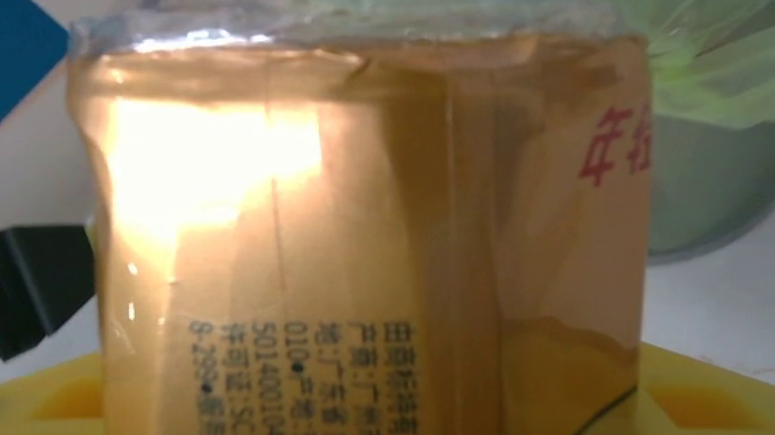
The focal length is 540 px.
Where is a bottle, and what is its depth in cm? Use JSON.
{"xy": [359, 111], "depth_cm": 4.6}
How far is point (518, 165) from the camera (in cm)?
4.7
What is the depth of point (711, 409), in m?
0.069
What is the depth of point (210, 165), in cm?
5.1
